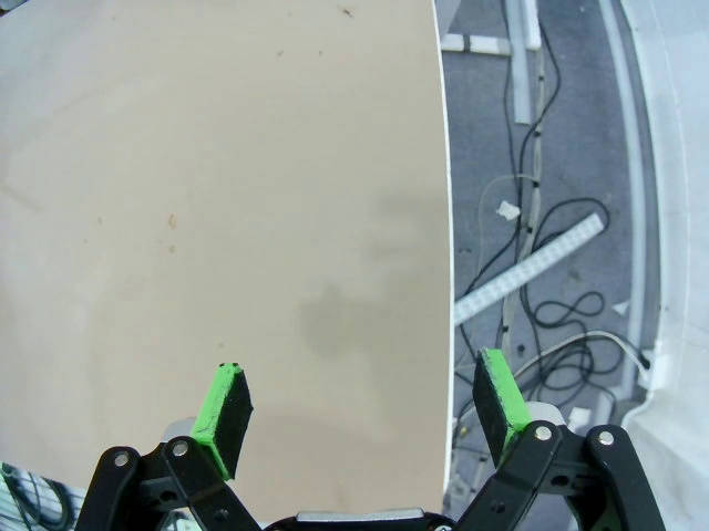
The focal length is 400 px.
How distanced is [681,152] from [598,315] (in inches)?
24.18

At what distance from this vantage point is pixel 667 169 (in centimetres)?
100.9

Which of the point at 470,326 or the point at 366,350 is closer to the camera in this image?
the point at 366,350

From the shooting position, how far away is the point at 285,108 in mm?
295

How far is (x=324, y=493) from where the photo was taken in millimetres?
330

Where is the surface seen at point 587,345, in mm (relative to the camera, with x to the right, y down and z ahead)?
(773, 241, 1168)

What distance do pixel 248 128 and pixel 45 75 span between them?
0.257 meters

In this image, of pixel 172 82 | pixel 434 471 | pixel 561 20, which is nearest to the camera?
pixel 172 82

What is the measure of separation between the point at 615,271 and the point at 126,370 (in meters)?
1.350

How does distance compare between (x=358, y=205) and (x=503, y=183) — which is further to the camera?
(x=503, y=183)

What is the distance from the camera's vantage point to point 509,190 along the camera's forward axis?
1130mm

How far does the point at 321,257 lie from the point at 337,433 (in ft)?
0.489

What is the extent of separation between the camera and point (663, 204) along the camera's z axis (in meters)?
1.055

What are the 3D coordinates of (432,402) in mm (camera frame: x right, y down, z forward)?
(64, 107, 317)

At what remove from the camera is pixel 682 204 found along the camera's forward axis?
95.7 cm

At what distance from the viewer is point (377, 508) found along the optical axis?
0.330 metres

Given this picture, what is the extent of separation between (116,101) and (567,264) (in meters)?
1.233

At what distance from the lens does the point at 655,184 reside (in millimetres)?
1088

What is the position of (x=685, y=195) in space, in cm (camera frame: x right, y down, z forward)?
(103.7, -24.5, 94.0)

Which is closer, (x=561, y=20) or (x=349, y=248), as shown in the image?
(x=349, y=248)

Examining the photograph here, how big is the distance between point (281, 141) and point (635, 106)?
1.348 meters

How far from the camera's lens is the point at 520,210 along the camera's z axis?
113.4 cm

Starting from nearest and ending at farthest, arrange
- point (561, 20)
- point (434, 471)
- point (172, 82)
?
1. point (172, 82)
2. point (434, 471)
3. point (561, 20)
